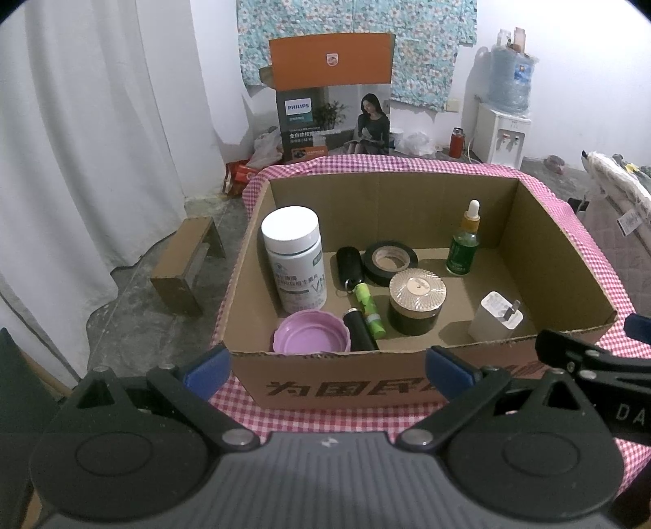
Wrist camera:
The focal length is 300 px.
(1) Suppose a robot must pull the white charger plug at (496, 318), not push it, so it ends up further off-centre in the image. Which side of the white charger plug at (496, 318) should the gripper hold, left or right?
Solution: right
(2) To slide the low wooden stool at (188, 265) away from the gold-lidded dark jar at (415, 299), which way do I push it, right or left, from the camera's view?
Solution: left
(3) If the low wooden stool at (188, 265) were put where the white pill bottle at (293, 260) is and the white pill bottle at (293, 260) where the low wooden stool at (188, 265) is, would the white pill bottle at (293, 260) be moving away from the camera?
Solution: yes
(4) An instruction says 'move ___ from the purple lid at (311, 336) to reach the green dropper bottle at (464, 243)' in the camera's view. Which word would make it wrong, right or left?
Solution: left
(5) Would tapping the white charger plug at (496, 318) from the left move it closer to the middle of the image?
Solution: no
